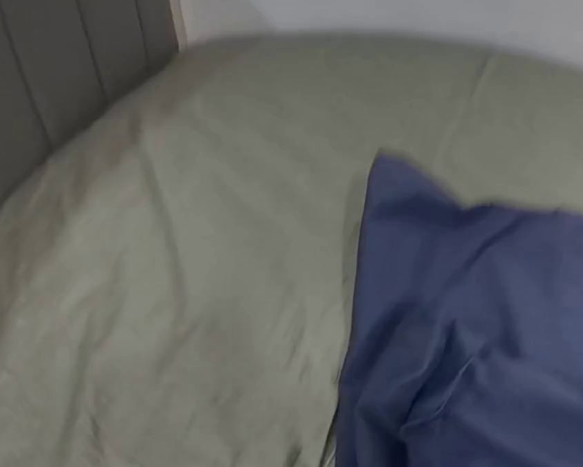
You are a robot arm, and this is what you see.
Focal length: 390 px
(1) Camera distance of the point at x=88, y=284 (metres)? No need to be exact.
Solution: 0.33 m
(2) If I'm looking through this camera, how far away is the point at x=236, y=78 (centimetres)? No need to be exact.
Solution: 64 cm
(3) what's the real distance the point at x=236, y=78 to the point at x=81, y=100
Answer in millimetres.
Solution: 284 mm
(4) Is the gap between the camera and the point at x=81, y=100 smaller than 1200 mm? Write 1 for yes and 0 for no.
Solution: 1
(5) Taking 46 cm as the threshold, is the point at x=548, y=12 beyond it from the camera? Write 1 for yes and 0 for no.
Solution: 1
